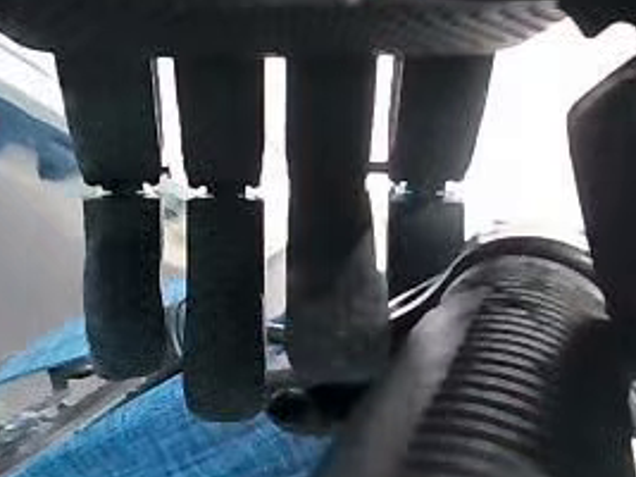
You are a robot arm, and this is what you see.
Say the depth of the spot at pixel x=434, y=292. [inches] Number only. 4.4
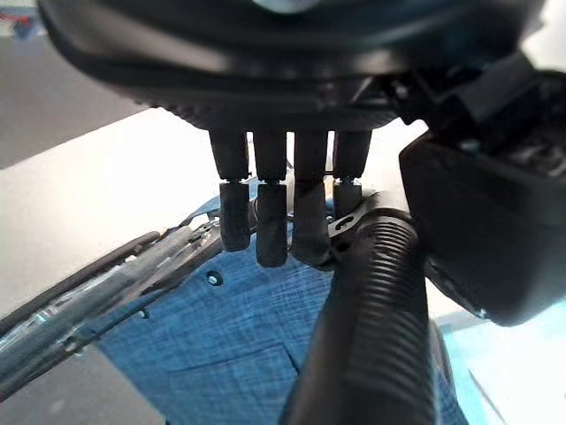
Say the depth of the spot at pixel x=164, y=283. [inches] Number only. 9.6
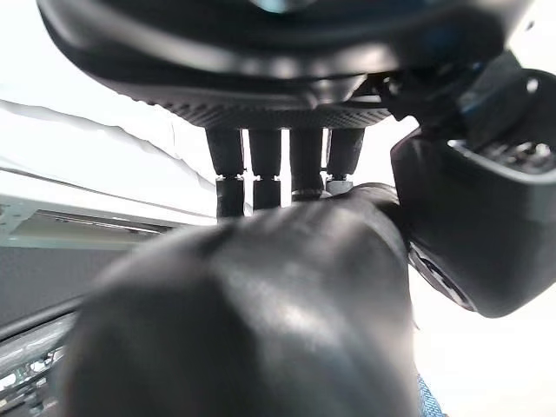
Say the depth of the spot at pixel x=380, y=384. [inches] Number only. 2.6
